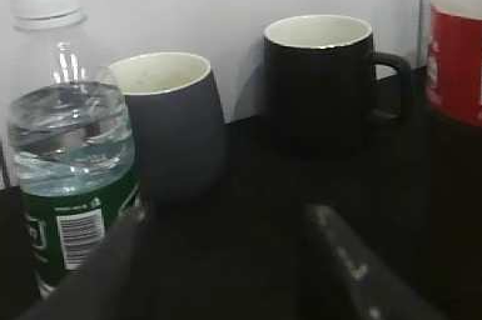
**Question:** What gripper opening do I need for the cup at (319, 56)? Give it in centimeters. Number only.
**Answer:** 10.6

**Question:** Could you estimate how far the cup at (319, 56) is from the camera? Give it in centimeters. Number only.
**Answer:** 40.8

